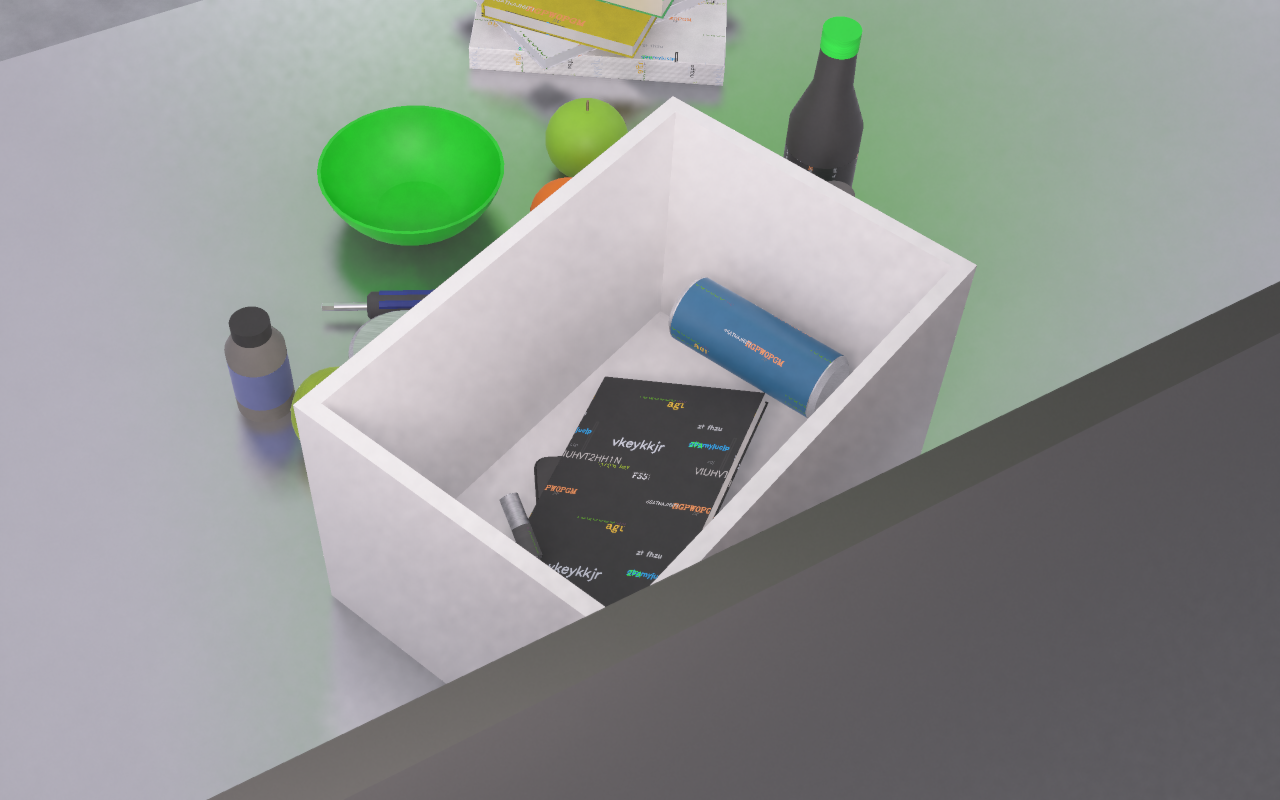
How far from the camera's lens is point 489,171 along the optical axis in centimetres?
139.1

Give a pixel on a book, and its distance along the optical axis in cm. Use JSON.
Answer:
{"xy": [641, 481], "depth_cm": 117.2}

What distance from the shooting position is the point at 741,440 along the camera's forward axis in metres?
1.17

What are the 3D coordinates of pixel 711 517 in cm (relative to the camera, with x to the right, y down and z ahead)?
(5.1, 8.3, 113.9)

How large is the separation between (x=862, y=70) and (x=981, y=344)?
35.2 centimetres

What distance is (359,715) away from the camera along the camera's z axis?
1.10 meters

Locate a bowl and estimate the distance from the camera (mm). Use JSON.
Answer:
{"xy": [411, 174], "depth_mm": 1422}

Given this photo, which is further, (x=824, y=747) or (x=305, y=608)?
(x=305, y=608)

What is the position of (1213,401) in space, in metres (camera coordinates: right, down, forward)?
(0.225, 0.001, 0.632)

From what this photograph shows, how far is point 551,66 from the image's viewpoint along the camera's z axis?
1489 mm

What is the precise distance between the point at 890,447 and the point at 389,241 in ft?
1.50

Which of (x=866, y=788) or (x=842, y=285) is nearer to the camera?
(x=866, y=788)

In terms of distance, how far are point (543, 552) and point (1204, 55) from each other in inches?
34.61

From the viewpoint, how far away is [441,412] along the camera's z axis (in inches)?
44.04

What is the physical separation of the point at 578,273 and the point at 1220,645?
51.3 centimetres

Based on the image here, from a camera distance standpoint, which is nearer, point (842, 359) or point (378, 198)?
point (842, 359)

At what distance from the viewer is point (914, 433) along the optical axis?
1.20m

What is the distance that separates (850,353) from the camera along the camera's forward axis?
3.966ft

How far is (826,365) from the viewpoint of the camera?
1.16 m
